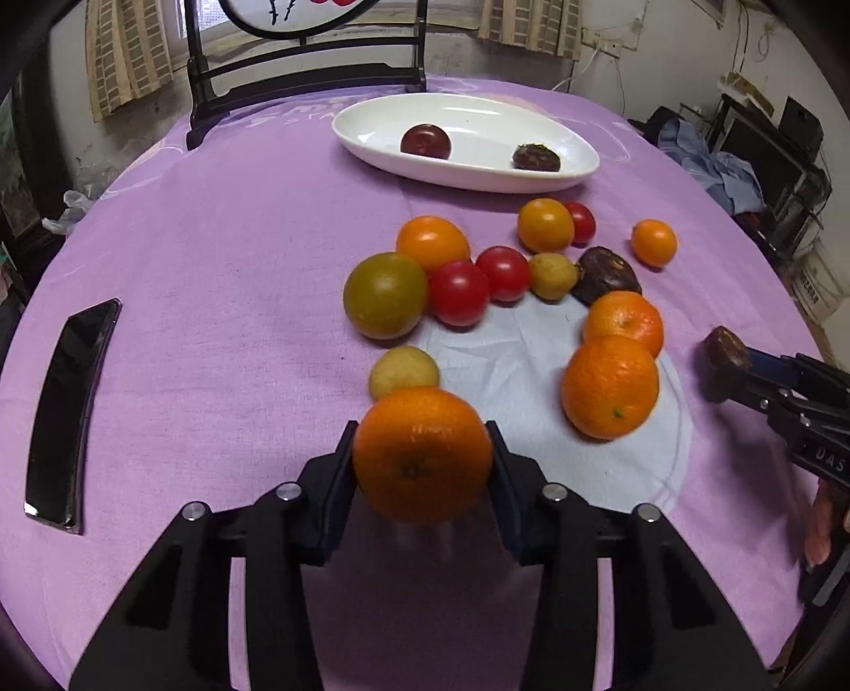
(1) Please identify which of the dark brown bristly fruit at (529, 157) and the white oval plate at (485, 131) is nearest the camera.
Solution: The dark brown bristly fruit
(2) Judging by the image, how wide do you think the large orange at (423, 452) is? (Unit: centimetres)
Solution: 4 cm
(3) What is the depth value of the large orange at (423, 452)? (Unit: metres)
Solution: 0.09 m
